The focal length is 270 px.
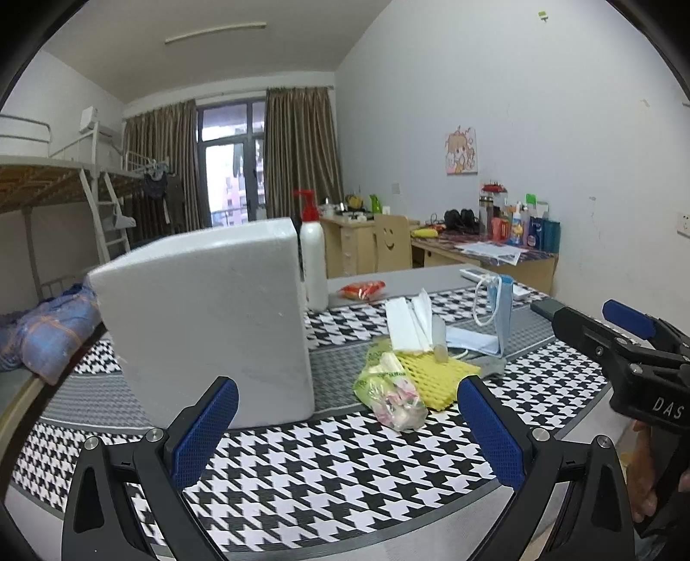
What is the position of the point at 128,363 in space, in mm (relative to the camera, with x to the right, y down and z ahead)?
(-175, 50, 155)

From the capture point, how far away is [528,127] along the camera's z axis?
861mm

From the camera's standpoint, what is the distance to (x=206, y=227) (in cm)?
340.4

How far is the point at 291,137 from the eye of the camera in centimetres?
325.0

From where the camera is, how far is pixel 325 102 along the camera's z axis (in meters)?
3.19

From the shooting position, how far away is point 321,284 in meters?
0.43

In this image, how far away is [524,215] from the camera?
1015 millimetres

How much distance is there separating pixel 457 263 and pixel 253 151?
12.013 feet

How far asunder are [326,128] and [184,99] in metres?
2.30

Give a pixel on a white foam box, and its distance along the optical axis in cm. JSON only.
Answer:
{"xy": [207, 328], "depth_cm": 16.2}

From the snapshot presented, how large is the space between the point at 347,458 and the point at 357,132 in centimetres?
344.1

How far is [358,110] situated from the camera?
2639 millimetres

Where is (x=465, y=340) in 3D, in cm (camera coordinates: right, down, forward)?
(14.5, 4.9, 30.0)

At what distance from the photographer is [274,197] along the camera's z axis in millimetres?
3473

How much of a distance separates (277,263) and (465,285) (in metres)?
0.49

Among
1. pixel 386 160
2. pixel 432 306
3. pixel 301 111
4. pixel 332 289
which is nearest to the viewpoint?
pixel 432 306

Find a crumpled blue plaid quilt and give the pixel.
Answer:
(43,328)

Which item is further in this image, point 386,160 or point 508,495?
point 386,160

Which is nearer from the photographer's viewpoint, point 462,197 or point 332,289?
point 332,289
